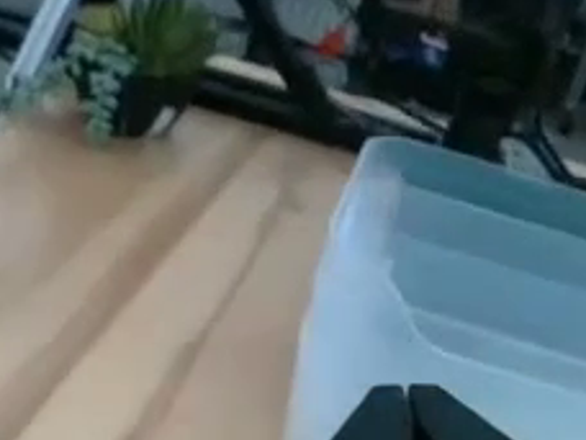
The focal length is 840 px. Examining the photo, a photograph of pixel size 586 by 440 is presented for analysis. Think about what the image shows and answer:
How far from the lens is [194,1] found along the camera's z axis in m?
0.633

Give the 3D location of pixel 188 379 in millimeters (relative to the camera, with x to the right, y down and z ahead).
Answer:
(-49, 76, 391)

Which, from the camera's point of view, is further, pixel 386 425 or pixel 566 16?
pixel 566 16

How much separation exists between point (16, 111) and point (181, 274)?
246 millimetres

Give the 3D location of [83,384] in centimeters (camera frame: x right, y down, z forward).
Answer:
(-9.3, 7.4, 36.9)

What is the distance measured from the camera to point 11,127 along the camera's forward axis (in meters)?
0.618

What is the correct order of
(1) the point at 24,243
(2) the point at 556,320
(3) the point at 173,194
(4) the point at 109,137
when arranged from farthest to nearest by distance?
1. (4) the point at 109,137
2. (3) the point at 173,194
3. (1) the point at 24,243
4. (2) the point at 556,320

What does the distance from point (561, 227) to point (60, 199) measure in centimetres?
31.1

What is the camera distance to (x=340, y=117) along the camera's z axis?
0.746 m

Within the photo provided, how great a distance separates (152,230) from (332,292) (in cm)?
25.4

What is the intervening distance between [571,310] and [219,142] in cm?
37.6

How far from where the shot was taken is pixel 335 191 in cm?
64.8

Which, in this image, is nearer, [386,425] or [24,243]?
[386,425]

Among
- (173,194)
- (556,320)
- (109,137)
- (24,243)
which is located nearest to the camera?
(556,320)

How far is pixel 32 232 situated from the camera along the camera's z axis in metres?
0.483

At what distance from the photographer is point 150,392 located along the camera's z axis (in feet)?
1.234

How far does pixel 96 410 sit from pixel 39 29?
1.419ft

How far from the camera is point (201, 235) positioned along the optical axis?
20.94 inches

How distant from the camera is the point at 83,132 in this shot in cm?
63.9

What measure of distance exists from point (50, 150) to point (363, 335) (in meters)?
0.382

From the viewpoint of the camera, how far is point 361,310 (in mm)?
280

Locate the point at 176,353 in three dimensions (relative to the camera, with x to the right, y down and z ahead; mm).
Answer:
(-57, 66, 408)
